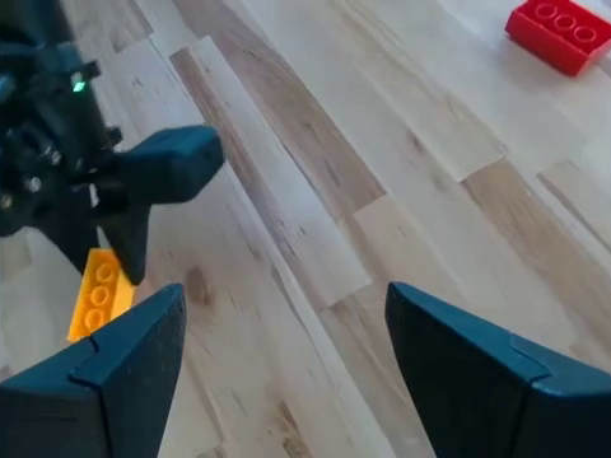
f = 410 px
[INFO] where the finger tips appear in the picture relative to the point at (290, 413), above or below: above
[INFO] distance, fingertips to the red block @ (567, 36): 320 millimetres
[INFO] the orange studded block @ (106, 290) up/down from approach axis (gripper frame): 76 millimetres down
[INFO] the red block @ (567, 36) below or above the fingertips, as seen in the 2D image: above
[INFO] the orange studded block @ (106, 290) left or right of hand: left
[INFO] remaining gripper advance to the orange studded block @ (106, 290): 144 millimetres
